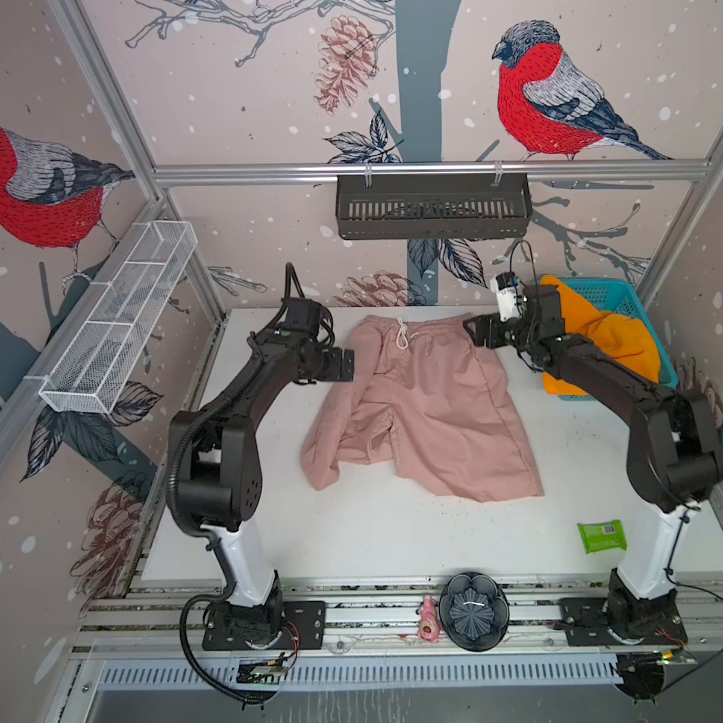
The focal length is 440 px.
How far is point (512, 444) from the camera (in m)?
0.95
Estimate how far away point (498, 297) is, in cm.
86.3
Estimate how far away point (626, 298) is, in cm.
114.0
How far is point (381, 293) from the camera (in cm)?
123.1
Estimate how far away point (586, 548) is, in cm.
82.0
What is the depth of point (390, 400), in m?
1.02
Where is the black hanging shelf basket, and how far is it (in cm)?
(496, 206), 95.5 cm
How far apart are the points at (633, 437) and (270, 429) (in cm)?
74.2
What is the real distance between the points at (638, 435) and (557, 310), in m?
0.28
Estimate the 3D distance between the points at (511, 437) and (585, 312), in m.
0.43
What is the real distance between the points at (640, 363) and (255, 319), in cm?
97.7
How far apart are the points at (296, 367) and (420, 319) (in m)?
0.57
